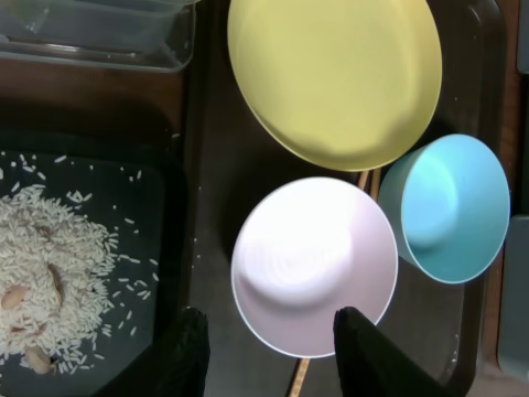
### Move the jaws to point at the smooth round yellow plate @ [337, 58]: how far each way (centimetres)? Roughly is fine.
right by 6; up by 5

### How much more must the gripper move forward for its fingers to be level with the smooth round yellow plate (centimetres)? Roughly is fine. Digits only.
24

